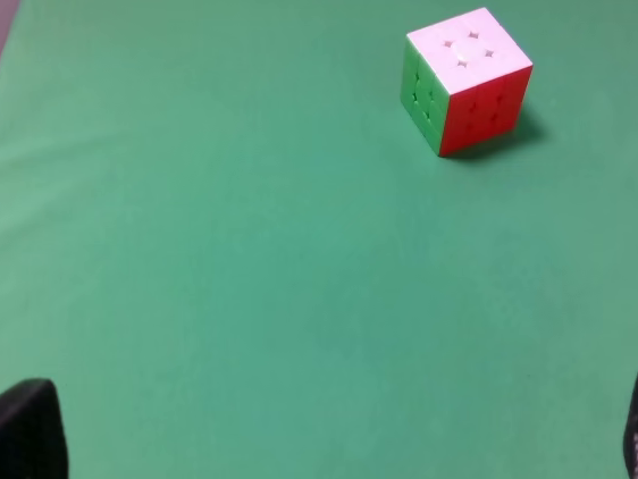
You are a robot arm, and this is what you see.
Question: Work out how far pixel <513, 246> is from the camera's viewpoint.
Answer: Roughly 15.7 in from the viewpoint.

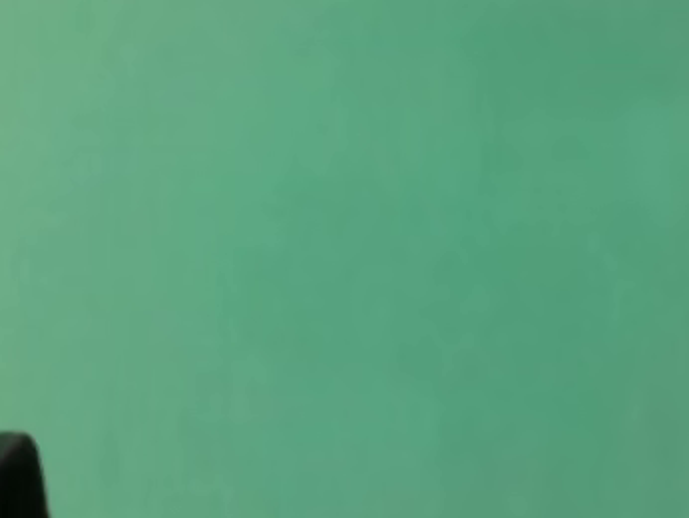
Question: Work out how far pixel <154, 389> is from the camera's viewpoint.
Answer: Roughly 14.6 in from the viewpoint.

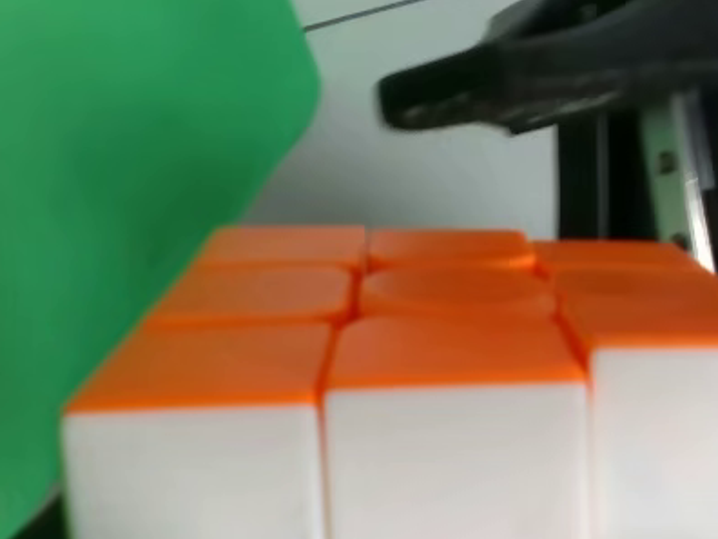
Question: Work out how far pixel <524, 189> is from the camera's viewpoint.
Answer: Roughly 29.8 in from the viewpoint.

